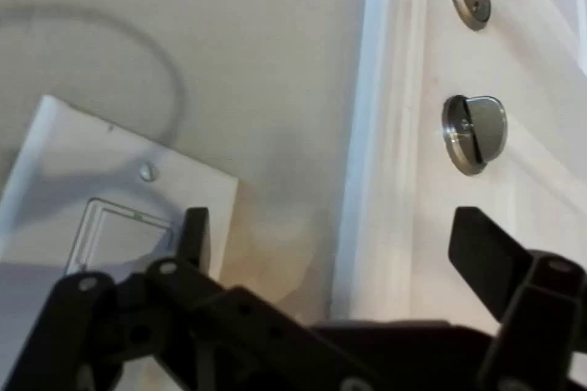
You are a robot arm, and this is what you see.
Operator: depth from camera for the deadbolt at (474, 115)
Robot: The camera is 32.9 centimeters from the deadbolt at (474, 115).
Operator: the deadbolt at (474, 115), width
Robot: I'd put it at 4.8 centimeters.
